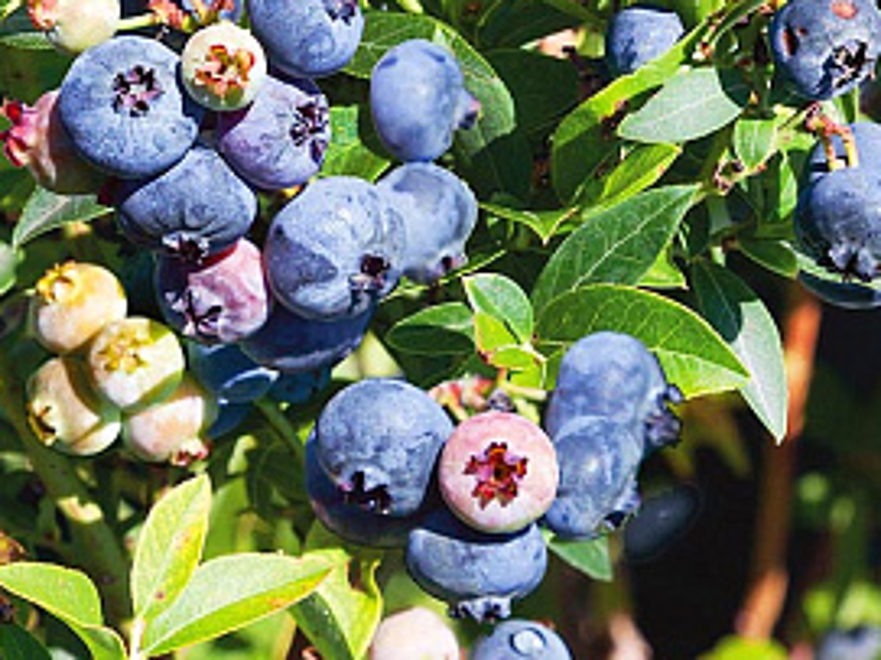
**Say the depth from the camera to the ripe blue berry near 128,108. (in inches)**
11.8 in.

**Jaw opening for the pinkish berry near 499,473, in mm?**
12 mm.

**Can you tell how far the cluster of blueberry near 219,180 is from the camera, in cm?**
30.7 cm.

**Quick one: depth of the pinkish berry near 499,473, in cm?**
30.8 cm.

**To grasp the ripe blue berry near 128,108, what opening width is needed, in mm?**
14 mm.

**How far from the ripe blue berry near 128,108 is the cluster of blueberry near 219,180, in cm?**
1.3 cm.

